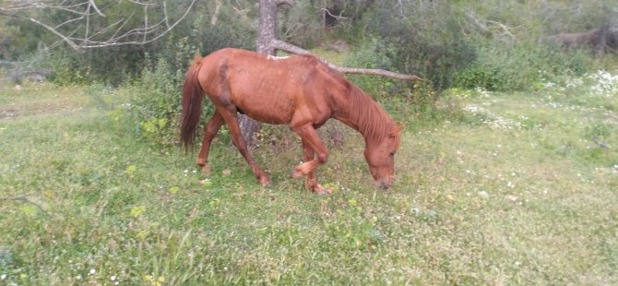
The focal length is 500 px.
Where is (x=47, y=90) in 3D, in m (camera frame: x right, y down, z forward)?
(-5.75, -1.15, 11.01)

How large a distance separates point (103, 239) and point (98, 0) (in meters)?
8.41

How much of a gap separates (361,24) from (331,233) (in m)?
10.6

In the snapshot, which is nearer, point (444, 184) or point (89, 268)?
point (89, 268)

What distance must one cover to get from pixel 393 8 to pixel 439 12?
97cm

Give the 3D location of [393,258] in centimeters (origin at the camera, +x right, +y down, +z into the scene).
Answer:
(73, 100, 431)

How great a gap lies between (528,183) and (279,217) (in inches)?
127

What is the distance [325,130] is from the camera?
290 inches

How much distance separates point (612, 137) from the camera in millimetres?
7934

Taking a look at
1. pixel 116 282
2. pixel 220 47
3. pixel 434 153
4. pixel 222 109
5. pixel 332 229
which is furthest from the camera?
pixel 220 47

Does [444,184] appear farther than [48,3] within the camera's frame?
No

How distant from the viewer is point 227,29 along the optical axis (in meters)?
11.1

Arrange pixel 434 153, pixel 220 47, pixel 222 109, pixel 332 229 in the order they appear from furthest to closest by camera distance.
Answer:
pixel 220 47, pixel 434 153, pixel 222 109, pixel 332 229

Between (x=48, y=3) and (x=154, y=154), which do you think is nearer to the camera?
(x=154, y=154)

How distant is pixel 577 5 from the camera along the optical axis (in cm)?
1524

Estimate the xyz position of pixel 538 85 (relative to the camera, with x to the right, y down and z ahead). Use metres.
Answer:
(5.46, -1.37, 11.92)

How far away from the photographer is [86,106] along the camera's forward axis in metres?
9.34

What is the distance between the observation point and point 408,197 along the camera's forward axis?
5.41m

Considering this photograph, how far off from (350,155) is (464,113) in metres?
3.22

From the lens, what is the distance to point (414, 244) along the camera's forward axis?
4508 mm

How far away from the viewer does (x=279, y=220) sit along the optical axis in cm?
475

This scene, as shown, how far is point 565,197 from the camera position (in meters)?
5.70

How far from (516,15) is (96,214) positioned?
47.4ft
